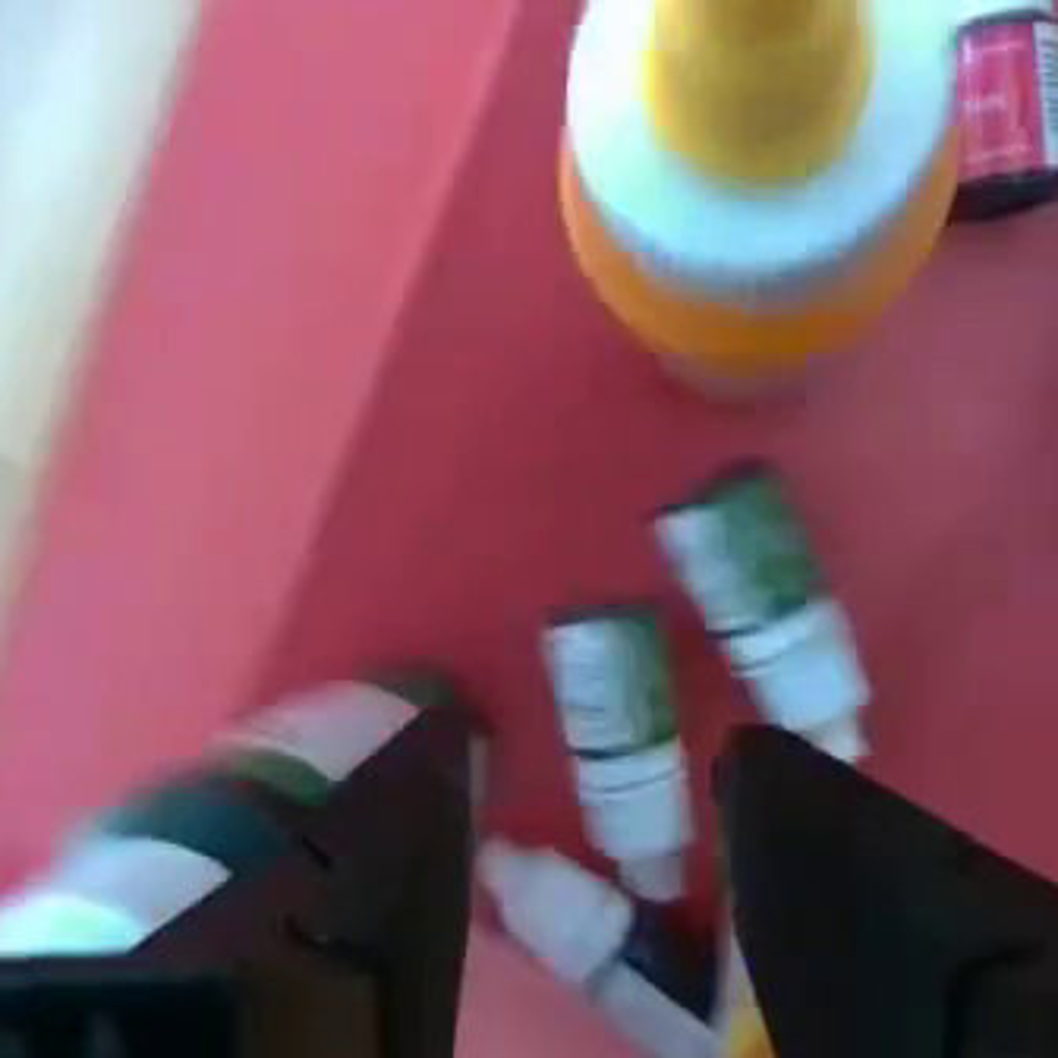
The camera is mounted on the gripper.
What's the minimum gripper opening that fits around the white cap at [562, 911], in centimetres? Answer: about 1.6 cm
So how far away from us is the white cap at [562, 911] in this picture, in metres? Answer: about 0.167 m
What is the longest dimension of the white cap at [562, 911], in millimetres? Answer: about 27 mm
